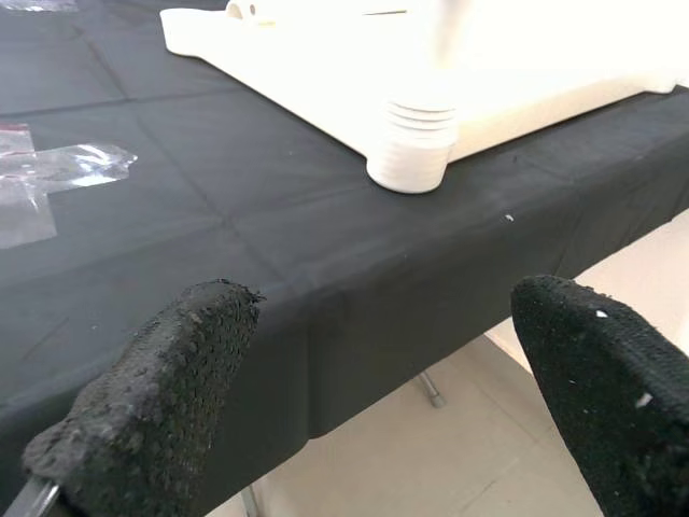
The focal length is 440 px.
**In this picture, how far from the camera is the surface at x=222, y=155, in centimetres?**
Roughly 28.3 centimetres.

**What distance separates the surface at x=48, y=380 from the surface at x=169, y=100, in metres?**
Roughly 0.257 metres.

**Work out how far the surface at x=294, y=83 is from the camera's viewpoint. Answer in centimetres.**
Roughly 32.6 centimetres.

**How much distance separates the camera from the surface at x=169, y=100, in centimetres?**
Roughly 34.3 centimetres.

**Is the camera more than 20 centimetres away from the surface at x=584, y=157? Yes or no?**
Yes.

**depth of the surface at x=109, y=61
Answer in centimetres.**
Roughly 39.7 centimetres.

